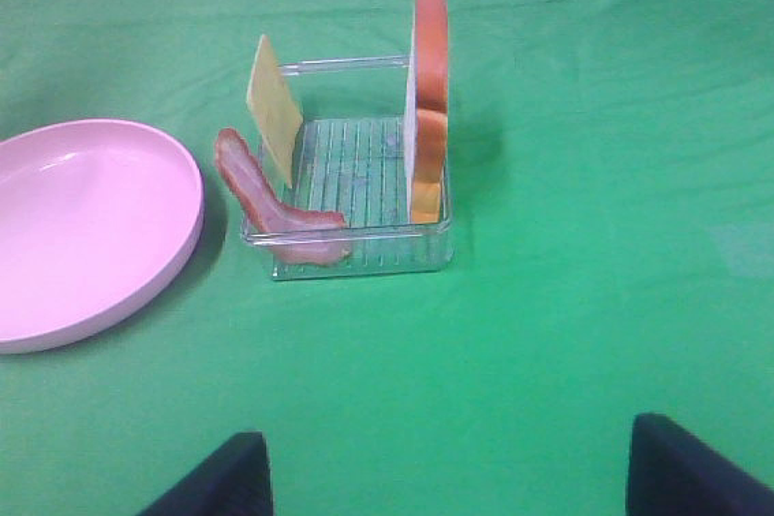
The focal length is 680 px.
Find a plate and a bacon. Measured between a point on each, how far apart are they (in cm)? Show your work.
Plate: pixel (101, 195), depth ~ 51.6 cm
Bacon: pixel (270, 216), depth ~ 45.0 cm
Offset in the image plane ~ 14.4 cm
Depth offset = 51.6 - 45.0 = 6.6 cm
Total distance = sqrt(offset in the image plane**2 + depth offset**2) = sqrt(14.4**2 + 6.6**2) = 15.8 cm
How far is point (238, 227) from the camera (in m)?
0.497
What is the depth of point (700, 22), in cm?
63.1
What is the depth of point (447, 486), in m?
0.367
